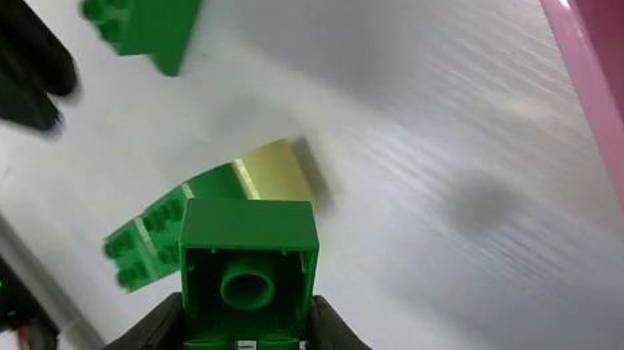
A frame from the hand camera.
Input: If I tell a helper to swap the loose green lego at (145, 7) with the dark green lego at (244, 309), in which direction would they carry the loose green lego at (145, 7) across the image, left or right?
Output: right
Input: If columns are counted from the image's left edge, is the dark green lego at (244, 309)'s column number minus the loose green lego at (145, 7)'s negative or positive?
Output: positive
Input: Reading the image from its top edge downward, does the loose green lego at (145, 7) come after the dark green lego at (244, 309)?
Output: no
